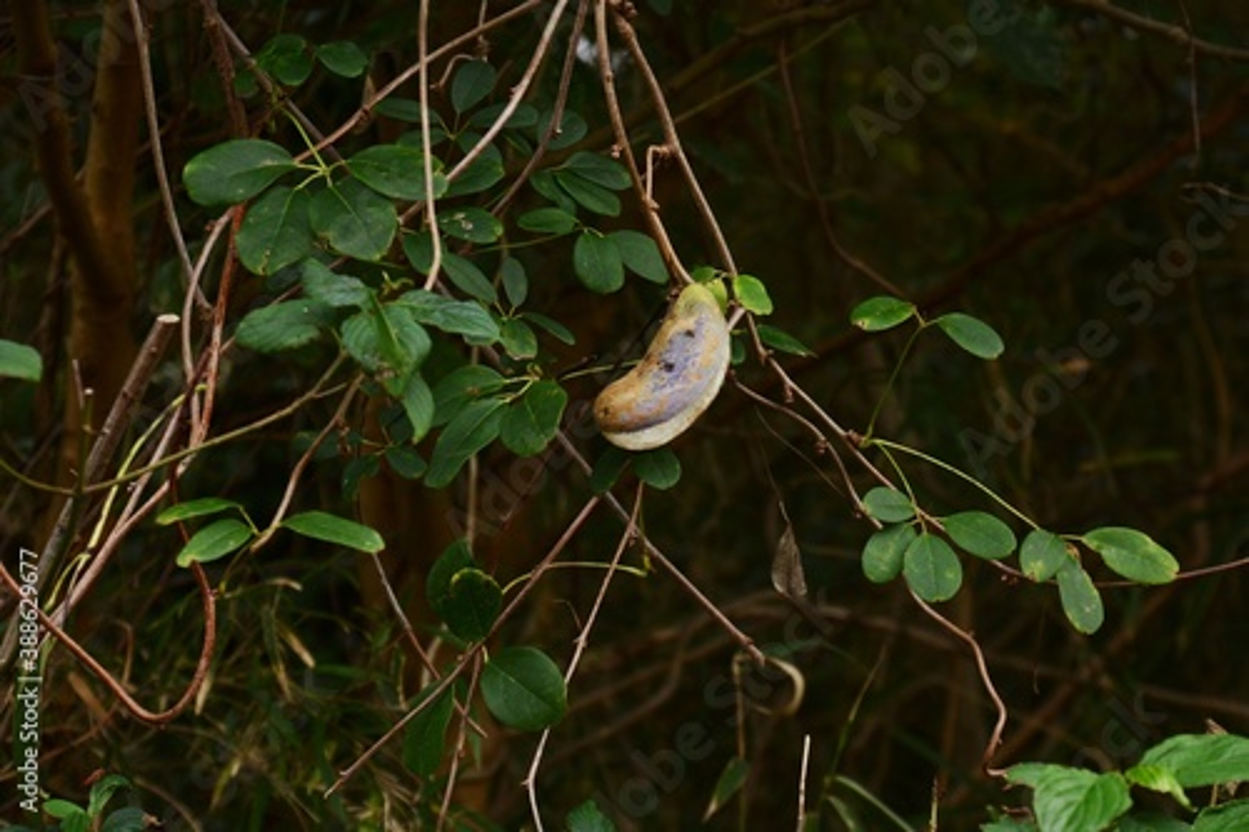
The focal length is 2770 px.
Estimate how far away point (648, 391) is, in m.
1.231
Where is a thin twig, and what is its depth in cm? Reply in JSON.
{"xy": [583, 643], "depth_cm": 129.9}
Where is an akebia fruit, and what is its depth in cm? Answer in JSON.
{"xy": [670, 376], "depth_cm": 122.9}
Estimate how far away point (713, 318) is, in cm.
124.3
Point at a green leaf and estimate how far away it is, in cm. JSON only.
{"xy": [236, 171], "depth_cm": 122.1}
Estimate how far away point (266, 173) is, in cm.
122.3
